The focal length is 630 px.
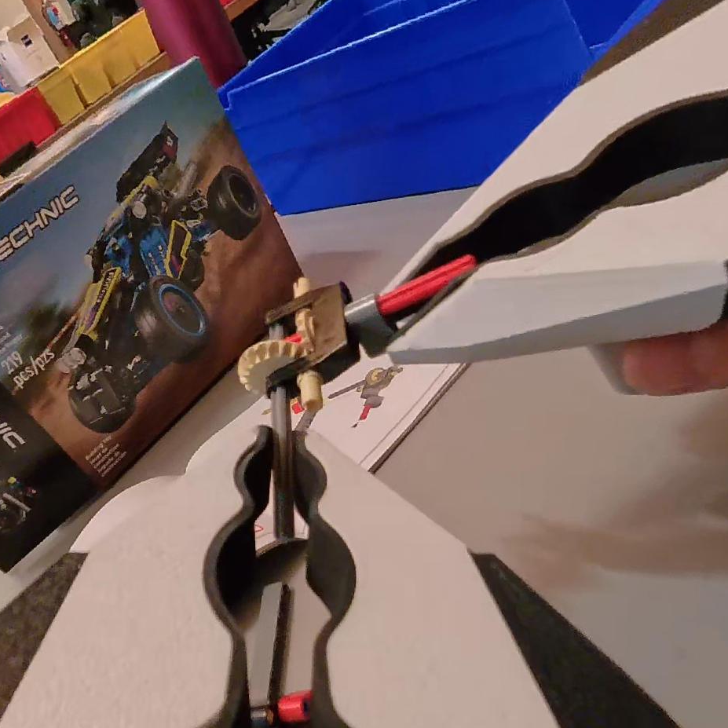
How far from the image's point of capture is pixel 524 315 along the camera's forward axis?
13.9 cm

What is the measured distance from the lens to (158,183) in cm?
35.0

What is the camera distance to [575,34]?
1.205 feet

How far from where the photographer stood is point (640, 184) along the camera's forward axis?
0.538 ft

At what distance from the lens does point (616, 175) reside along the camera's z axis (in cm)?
15.8

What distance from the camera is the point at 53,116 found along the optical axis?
173.3cm
